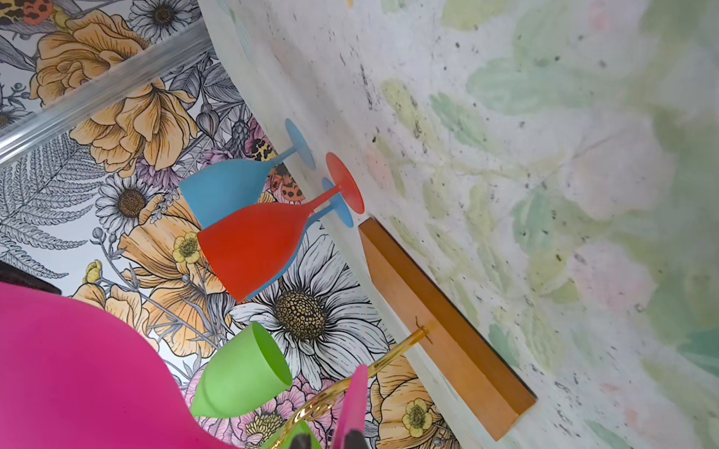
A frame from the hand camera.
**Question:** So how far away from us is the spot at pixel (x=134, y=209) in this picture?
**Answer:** approximately 714 mm

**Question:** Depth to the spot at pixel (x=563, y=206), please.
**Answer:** approximately 163 mm

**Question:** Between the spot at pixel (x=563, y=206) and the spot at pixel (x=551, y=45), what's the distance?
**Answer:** approximately 62 mm

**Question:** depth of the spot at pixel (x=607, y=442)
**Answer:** approximately 233 mm

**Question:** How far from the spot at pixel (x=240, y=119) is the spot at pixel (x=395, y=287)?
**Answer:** approximately 551 mm

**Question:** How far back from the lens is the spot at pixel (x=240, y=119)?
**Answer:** approximately 779 mm

